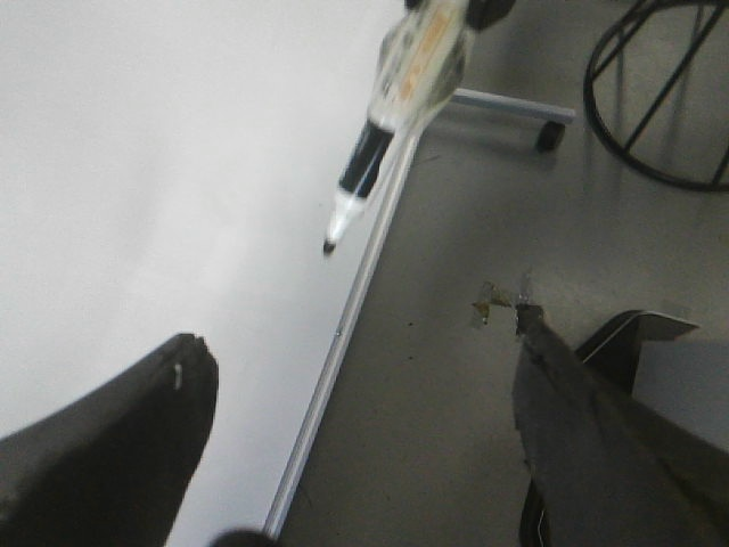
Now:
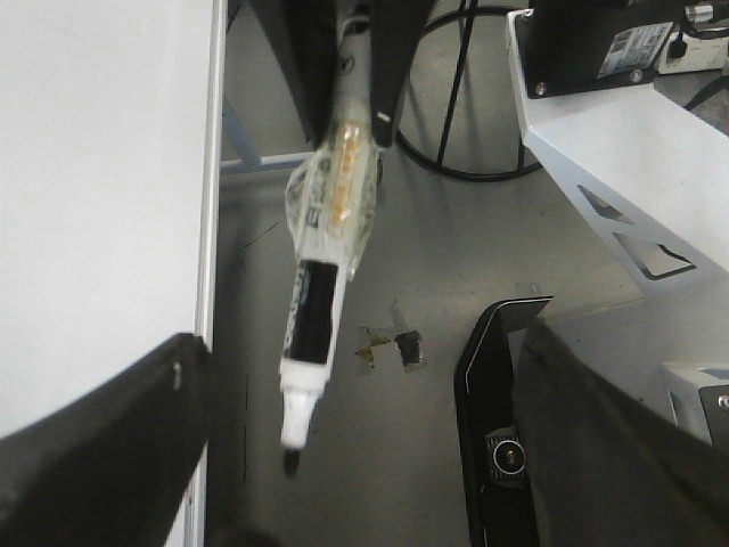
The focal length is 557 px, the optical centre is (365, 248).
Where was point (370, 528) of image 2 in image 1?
[432, 465]
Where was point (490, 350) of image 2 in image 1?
[616, 350]
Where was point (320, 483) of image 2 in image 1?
[399, 407]
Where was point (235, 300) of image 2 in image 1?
hidden
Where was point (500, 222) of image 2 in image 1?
[670, 232]
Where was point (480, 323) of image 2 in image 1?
[611, 323]
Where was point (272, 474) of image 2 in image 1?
[360, 381]
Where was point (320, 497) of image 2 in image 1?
[395, 418]
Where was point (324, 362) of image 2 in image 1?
moved
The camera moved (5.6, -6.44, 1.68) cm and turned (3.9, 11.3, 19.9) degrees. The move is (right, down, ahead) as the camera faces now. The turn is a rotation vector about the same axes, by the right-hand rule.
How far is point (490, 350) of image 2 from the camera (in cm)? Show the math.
In image 1: (616, 350)
Lens distortion: small
With the camera's turn undone = (616, 350) rotated by (-3.9, -11.3, -19.9) degrees = (521, 312)
Shift in y = 312 - 350 = -38 px
Pixels from centre = 312 - 248 = 64 px
Depth = (focal length × move down - pixels from centre × move ahead) / shift = (557 × (-6.44) - 64 × 1.68) / (-38) = (-3587.08 - 107.52) / (-38) = -3694.6 / (-38) = 97.2 cm
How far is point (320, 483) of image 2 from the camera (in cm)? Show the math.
In image 1: (399, 407)
Lens distortion: small
With the camera's turn undone = (399, 407) rotated by (-3.9, -11.3, -19.9) degrees = (350, 445)
Shift in y = 445 - 483 = -38 px
Pixels from centre = 445 - 248 = 197 px
Depth = (focal length × move down - pixels from centre × move ahead) / shift = (557 × (-6.44) - 197 × 1.68) / (-38) = (-3587.08 - 330.96) / (-38) = -3918.04 / (-38) = 103.1 cm
